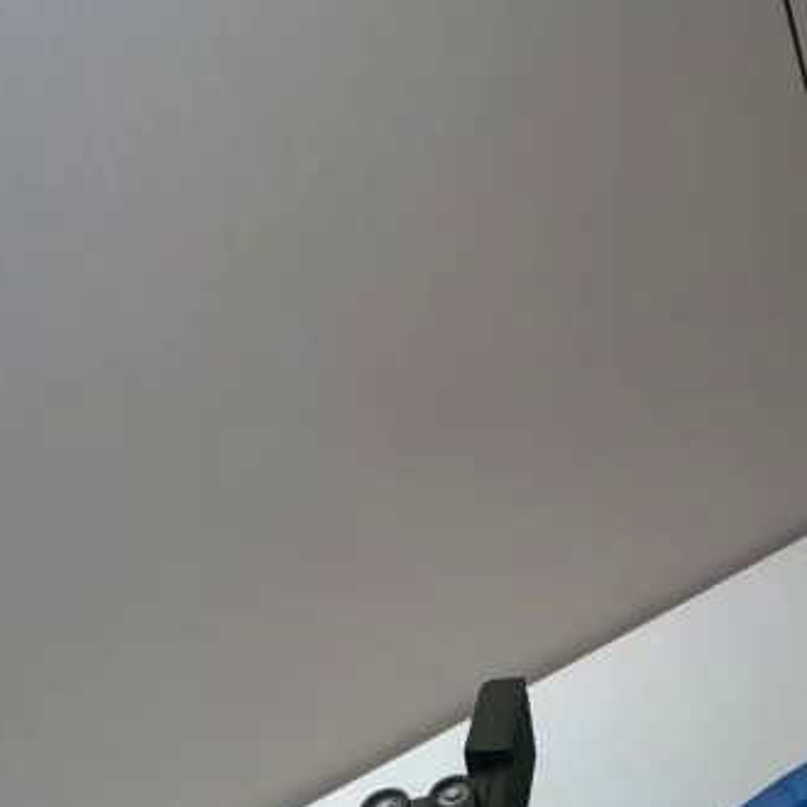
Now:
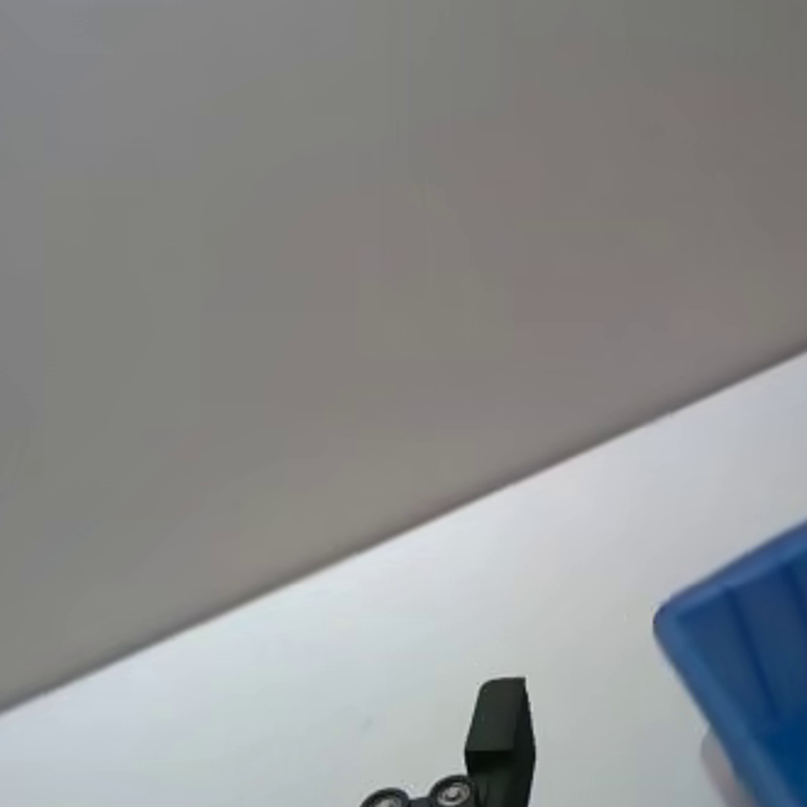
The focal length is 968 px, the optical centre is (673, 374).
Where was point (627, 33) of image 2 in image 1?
[451, 308]
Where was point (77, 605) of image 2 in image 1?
out of view
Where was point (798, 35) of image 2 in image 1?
[627, 303]
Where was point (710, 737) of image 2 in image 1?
out of view
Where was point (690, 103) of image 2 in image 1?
[520, 374]
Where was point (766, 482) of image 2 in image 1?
[608, 788]
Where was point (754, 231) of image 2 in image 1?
[591, 497]
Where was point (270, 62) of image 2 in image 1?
[51, 353]
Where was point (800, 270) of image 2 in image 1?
[642, 533]
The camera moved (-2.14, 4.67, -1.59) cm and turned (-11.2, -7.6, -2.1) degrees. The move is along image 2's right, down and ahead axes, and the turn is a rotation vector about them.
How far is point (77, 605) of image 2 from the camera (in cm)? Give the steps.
In image 1: out of view, so can't triangulate
Depth ~ 51.1 cm
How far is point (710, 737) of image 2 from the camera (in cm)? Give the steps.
In image 1: out of view, so can't triangulate
Depth ~ 36.1 cm
